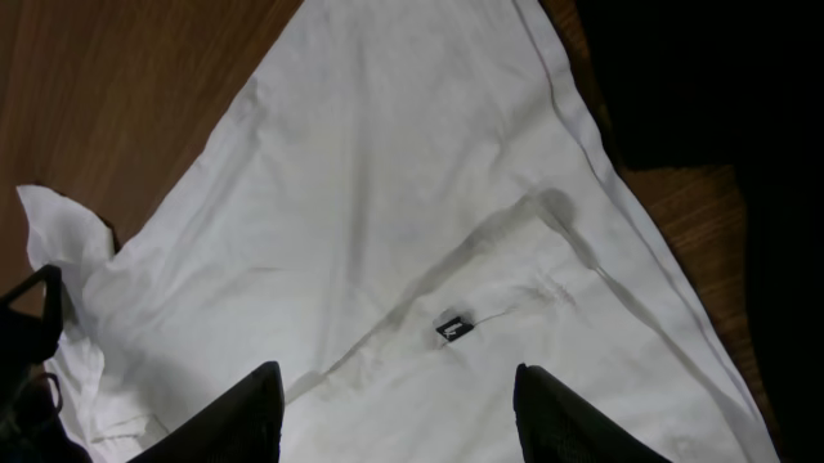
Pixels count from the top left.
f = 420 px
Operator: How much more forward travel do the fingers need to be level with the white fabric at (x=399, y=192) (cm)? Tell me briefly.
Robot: 14.4 centimeters from the fingertips.
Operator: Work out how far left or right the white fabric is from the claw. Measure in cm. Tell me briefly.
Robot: About 0.5 centimeters left, I think.
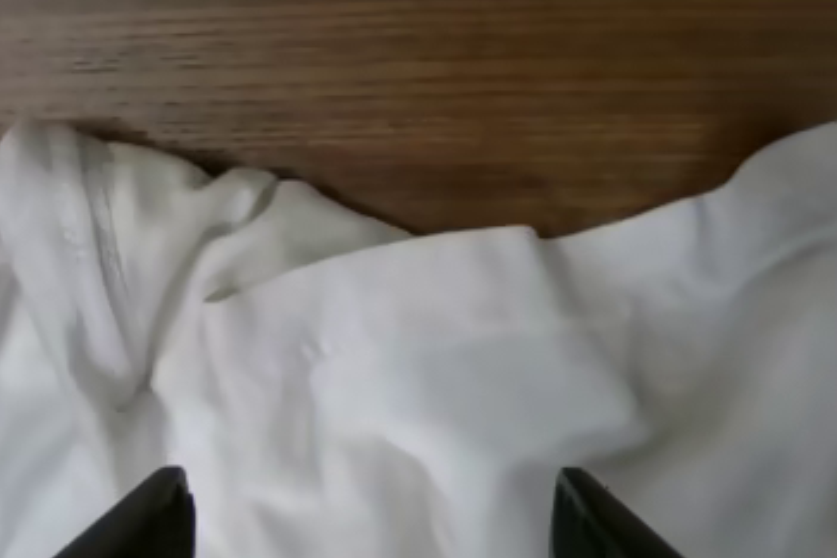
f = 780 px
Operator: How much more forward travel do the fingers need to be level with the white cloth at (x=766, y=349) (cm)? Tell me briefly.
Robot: 7.7 centimeters from the fingertips.
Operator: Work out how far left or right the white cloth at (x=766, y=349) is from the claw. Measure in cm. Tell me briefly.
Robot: About 9.0 centimeters right, I think.
